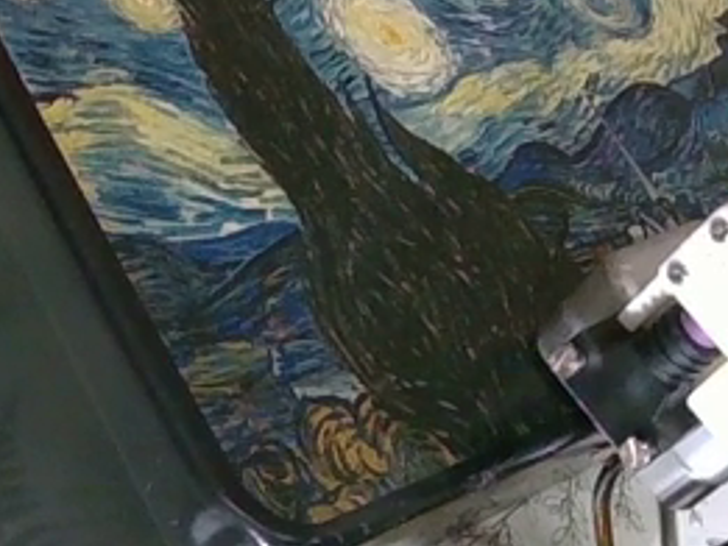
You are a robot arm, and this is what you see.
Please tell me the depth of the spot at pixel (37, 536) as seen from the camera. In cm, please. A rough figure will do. 18
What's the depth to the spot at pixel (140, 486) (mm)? 150
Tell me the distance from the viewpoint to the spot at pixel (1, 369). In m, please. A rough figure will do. 0.18
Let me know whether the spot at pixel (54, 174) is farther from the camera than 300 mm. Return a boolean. false
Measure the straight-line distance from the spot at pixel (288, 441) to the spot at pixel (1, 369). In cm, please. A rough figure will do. 6
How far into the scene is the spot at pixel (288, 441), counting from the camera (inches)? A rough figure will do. 6
